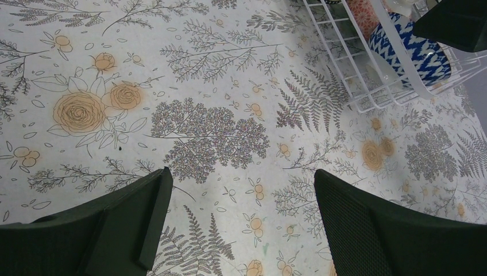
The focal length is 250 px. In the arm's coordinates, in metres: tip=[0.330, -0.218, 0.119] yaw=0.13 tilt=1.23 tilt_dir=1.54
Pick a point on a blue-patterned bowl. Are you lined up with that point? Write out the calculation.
Blue-patterned bowl: pixel (425, 51)
Where the gripper would land if lowered straight down: (196, 190)
Offset right in the picture: about 0.250 m
Offset up in the picture: about 0.173 m
Picture right, in the arm's axes = (cos(yaw), sin(yaw)) = (cos(0.13), sin(0.13)) = (0.992, 0.130)
Picture up, in the arm's axes = (-sin(yaw), cos(yaw)) = (-0.130, 0.992)
Move = offset right * picture right + offset up * picture up = 0.250 * (0.992, 0.130) + 0.173 * (-0.130, 0.992) = (0.226, 0.204) m
Goal = tip + move = (0.330, -0.218) + (0.226, 0.204) = (0.556, -0.014) m
Length of the move = sqrt(0.226^2 + 0.204^2) = 0.304 m
Lined up (within 0.02 m)? 0.304 >= 0.02, so no
